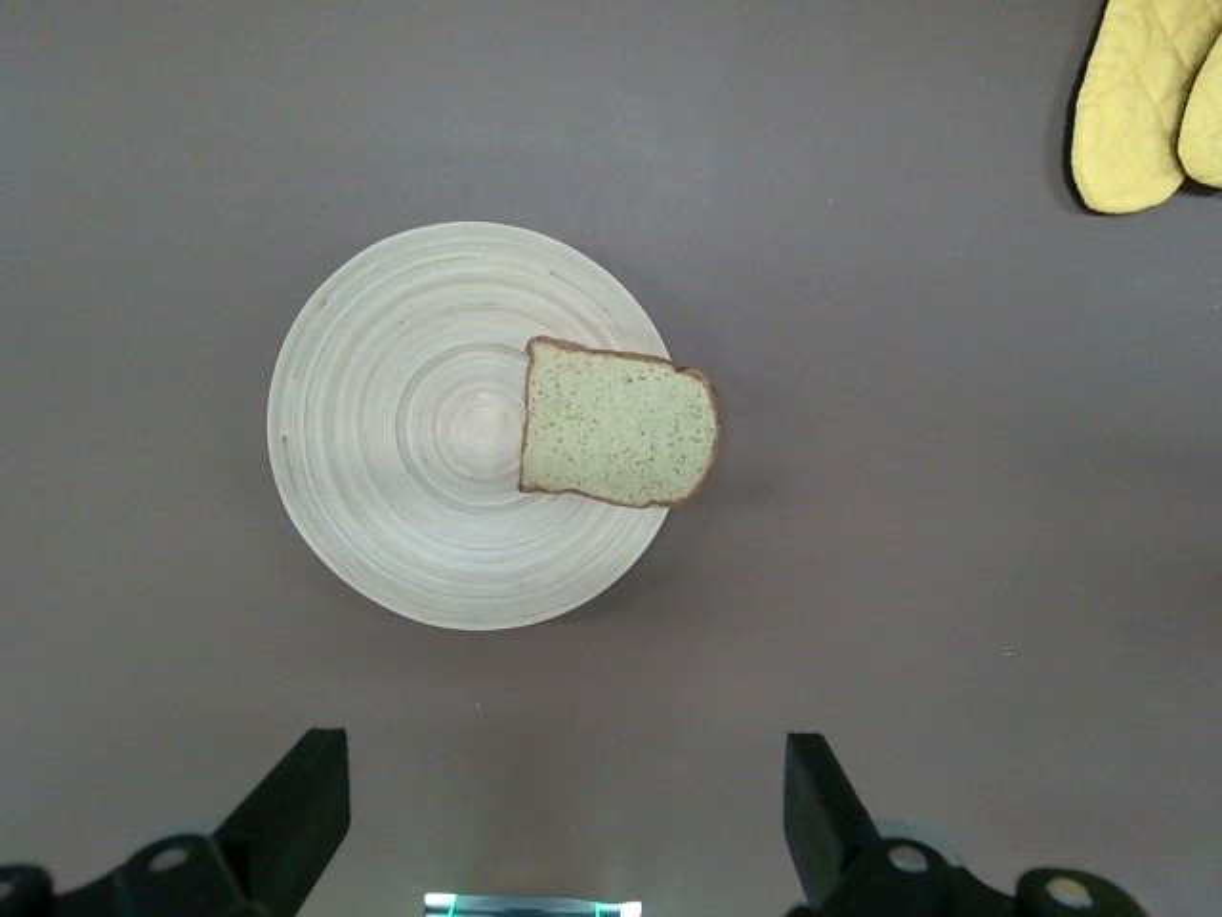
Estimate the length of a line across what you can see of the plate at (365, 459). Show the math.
Physical span ~ 29.8 cm
Opposite edges: (465, 222), (465, 629)
Span in pixels = 629 - 222 = 407 px
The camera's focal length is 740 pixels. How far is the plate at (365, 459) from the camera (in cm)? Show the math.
Depth = focal length * physical span / span in pixels = 740 * 29.8 / 407 = 54.2 cm
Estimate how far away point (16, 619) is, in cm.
58.1
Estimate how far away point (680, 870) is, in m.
0.665
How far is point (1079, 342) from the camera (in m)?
0.575
